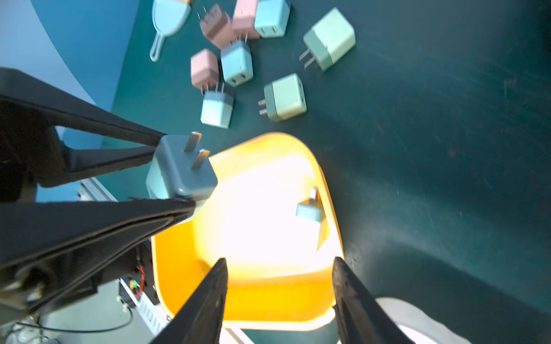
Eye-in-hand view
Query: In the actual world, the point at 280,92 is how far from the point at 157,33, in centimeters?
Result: About 35.6 cm.
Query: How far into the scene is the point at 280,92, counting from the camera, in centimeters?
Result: About 23.6 cm.
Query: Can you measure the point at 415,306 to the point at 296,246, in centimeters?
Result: About 12.1 cm.
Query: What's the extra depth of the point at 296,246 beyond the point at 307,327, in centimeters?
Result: About 5.6 cm.
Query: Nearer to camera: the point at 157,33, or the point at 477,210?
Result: The point at 477,210.
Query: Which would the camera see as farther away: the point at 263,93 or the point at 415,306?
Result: The point at 263,93.
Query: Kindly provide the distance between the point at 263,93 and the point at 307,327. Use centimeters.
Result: About 26.0 cm.
